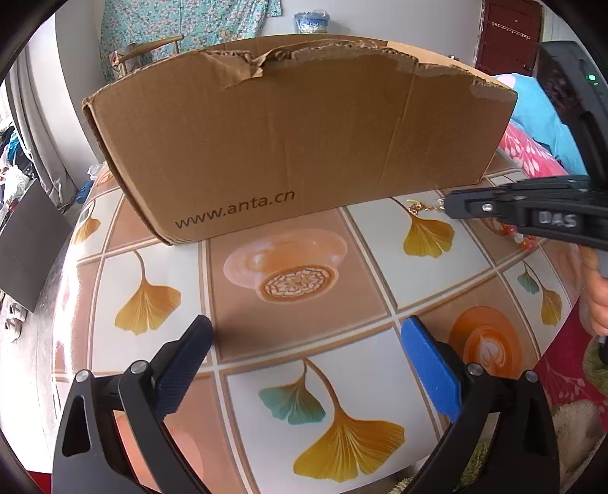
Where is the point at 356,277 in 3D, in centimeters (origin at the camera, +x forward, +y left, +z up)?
(13.0, -2.9, -1.2)

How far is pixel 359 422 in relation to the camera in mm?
85

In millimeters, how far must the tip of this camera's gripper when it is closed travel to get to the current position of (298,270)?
27

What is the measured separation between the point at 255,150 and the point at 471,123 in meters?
0.155

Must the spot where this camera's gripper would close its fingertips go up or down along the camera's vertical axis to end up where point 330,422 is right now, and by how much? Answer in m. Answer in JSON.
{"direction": "down", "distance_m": 0.041}

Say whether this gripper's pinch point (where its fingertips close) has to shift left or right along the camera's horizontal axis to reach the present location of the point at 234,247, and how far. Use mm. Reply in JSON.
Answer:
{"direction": "left", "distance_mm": 43}

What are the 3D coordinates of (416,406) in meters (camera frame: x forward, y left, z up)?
(0.087, -0.055, -0.073)

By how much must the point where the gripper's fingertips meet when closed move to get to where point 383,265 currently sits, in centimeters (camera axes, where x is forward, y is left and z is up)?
(0.4, -4.8, 2.9)

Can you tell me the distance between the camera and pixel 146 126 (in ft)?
0.239

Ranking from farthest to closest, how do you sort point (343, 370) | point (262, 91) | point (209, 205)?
point (209, 205) → point (343, 370) → point (262, 91)

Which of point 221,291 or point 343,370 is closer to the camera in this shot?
point 343,370

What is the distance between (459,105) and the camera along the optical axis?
0.104 metres

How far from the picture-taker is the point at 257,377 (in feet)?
0.324

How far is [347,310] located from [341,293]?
0.033 feet

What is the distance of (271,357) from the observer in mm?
105

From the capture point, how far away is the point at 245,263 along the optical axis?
0.135 m

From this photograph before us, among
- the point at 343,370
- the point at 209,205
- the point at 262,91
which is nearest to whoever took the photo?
the point at 262,91

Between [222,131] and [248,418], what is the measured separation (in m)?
0.132

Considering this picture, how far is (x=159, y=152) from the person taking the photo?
0.282ft

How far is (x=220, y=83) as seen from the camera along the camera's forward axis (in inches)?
2.77

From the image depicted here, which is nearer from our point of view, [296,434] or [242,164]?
[296,434]

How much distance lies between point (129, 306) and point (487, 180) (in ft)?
1.137

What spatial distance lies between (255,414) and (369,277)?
0.095 metres

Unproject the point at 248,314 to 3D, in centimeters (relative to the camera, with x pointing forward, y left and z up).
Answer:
(11.8, 2.9, -3.0)

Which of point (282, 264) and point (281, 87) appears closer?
point (281, 87)

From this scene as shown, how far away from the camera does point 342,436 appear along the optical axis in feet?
0.268
